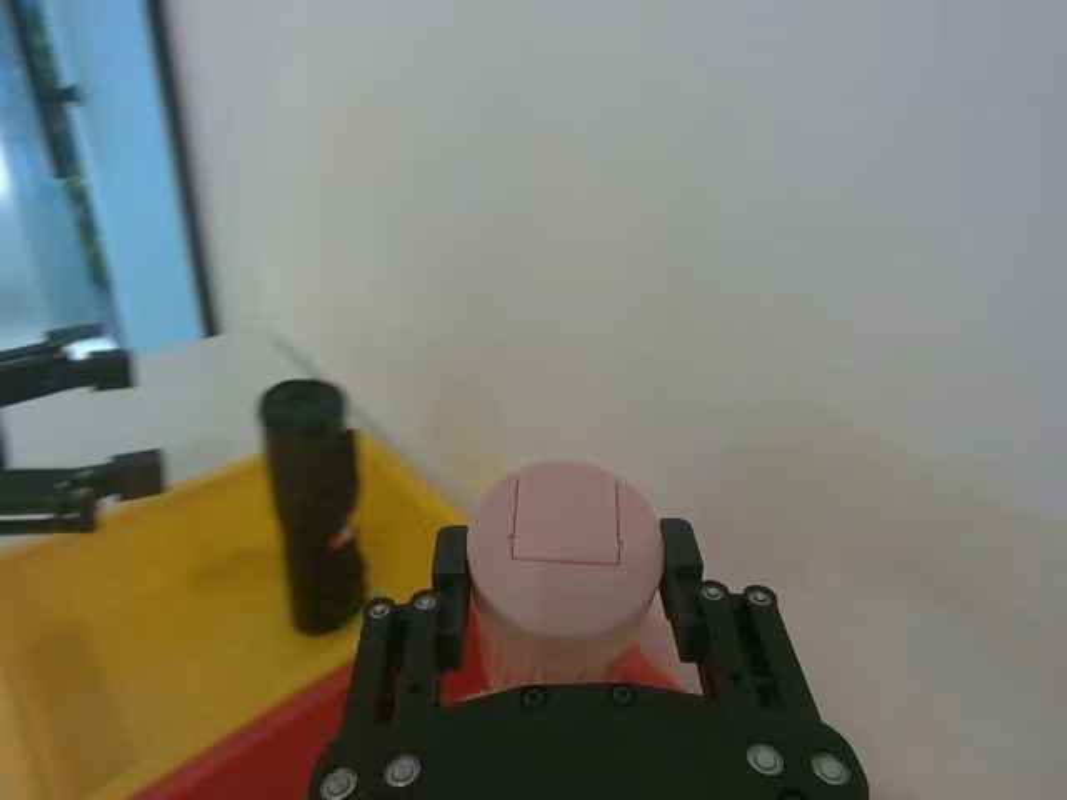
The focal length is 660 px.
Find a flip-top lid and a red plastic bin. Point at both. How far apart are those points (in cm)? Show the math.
Flip-top lid: at (562, 574), depth ≈ 15.3 cm
Red plastic bin: at (284, 750), depth ≈ 27.2 cm
Difference in the image plane ≈ 15.5 cm
Depth difference = 27.2 - 15.3 = 11.9 cm
Straight-line distance = √(difference in the image plane² + depth difference²) = √(15.5² + 11.9²) = 19.5 cm
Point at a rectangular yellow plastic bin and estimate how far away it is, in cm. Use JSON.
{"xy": [152, 625], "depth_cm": 39.7}
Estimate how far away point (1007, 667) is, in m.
0.26
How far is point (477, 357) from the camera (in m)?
0.47
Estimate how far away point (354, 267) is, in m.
0.57
